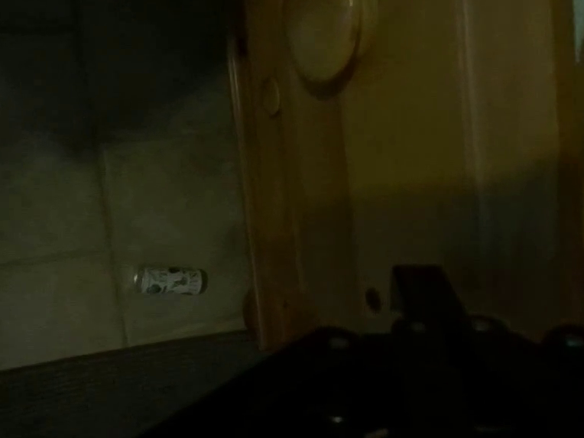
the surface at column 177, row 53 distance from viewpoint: 33.2 in
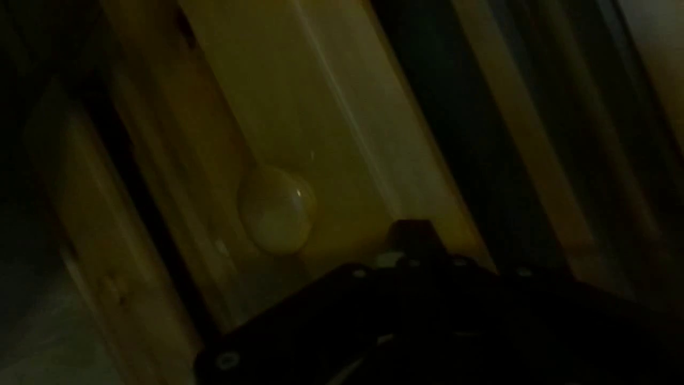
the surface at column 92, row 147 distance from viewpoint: 18.9 in
